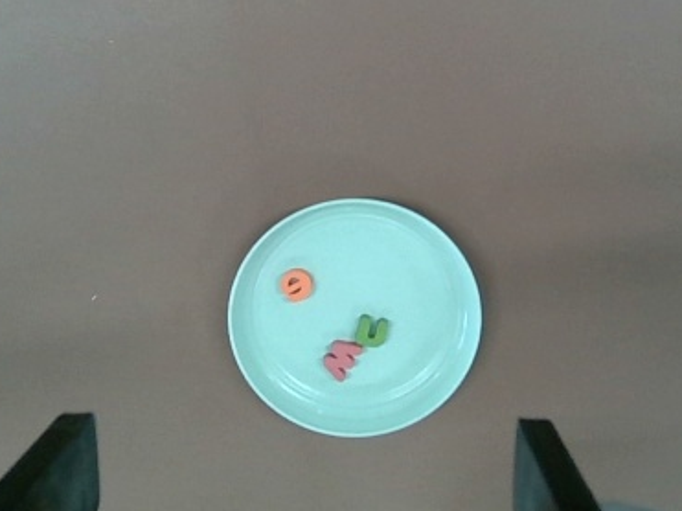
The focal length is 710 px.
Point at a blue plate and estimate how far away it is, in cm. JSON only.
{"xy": [377, 260], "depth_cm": 56.7}
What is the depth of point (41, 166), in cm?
56.2
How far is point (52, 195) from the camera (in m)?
0.566
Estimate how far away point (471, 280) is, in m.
0.549
